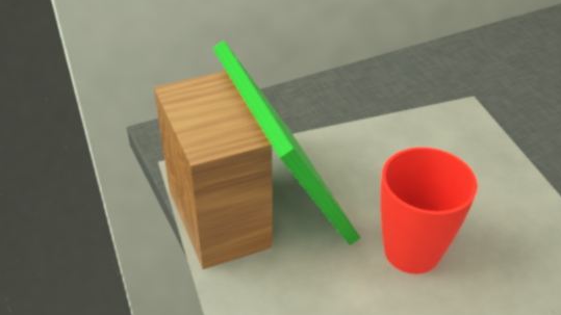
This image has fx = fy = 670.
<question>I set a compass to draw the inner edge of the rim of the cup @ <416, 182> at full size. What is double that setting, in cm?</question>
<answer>6.5 centimeters</answer>
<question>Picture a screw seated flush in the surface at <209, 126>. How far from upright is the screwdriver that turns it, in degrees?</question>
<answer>0 degrees</answer>
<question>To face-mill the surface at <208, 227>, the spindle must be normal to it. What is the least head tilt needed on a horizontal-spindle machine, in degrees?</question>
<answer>0 degrees</answer>
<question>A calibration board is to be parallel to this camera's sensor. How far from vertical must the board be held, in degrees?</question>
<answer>43 degrees</answer>
